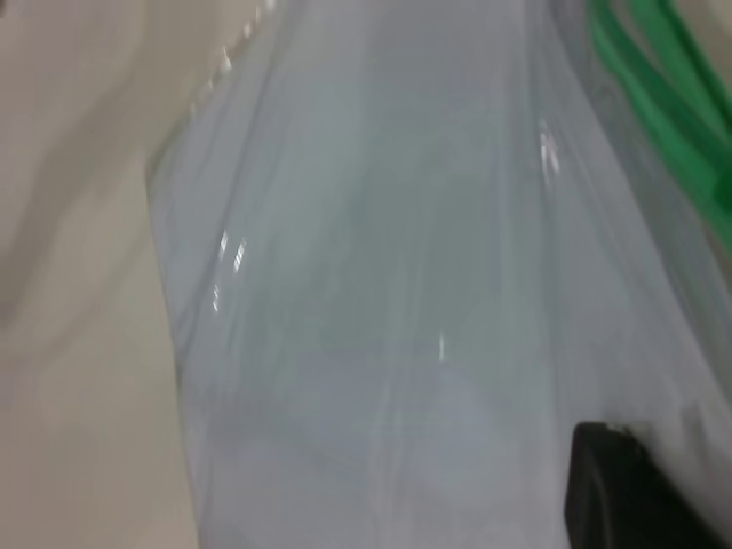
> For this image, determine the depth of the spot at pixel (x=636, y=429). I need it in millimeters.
149 mm.
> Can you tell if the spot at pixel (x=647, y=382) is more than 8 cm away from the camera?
Yes.
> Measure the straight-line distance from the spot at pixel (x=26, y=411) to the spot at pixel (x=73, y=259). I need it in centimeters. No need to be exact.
9 cm.
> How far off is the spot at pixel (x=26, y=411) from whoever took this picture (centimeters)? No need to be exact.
39 cm.
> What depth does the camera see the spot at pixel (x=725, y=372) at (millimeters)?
140 mm.
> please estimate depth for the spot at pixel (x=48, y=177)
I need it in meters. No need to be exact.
0.45 m.
